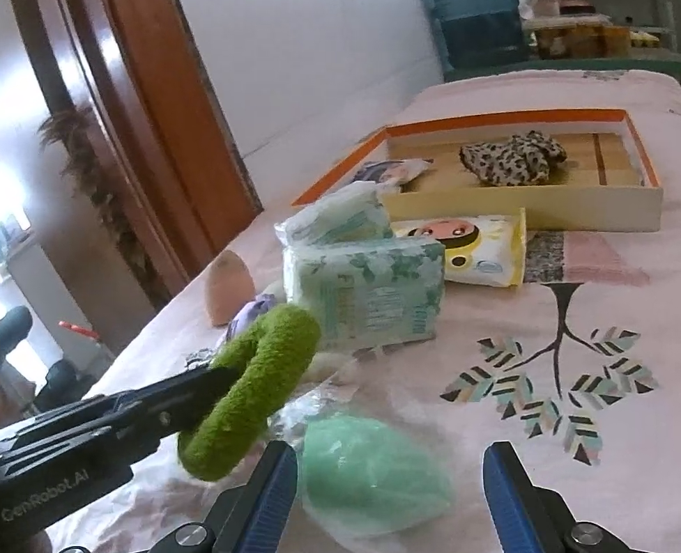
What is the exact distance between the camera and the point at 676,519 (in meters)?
0.098

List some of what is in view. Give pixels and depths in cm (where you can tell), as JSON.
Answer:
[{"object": "leopard-print cloth", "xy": [513, 159], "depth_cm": 31.5}, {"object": "fuzzy green ring", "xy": [255, 392]}]

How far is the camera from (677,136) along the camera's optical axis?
36.9cm

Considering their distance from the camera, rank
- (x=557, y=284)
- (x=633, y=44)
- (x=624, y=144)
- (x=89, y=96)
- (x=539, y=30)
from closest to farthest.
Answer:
(x=557, y=284) → (x=624, y=144) → (x=89, y=96) → (x=539, y=30) → (x=633, y=44)

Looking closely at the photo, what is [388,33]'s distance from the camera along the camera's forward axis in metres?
0.874

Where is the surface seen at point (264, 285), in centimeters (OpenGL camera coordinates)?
(-6.1, -0.6, -34.1)

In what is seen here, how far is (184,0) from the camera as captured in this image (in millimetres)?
401

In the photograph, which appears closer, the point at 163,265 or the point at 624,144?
the point at 624,144

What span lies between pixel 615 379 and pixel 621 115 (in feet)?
1.193

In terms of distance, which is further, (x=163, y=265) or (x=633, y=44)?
(x=633, y=44)

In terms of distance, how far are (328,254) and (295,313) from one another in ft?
0.166

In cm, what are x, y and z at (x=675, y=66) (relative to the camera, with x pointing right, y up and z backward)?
(89.9, 65.0, -83.8)

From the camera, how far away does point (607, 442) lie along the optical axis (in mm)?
136

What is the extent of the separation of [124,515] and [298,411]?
119mm

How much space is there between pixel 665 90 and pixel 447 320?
2.231 feet

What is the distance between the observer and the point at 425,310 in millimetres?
217

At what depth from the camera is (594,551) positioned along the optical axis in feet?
0.188

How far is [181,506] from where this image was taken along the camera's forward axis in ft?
0.582
